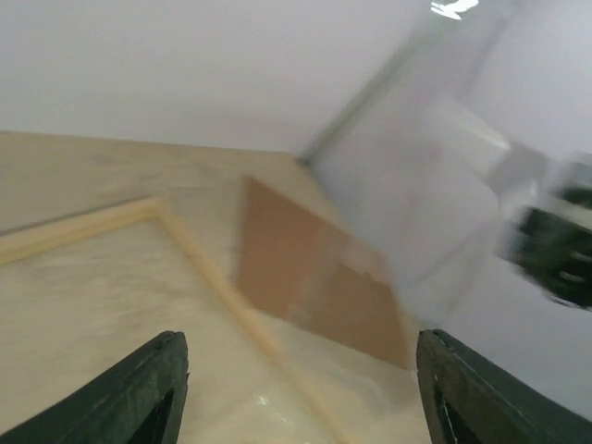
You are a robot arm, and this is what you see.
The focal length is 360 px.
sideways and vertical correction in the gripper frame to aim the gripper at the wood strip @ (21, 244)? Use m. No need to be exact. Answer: left 0.28 meters, down 0.10 meters
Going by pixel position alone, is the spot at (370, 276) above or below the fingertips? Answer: above
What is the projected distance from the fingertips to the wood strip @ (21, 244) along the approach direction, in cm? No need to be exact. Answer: 24 centimeters
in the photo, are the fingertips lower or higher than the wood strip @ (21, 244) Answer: lower
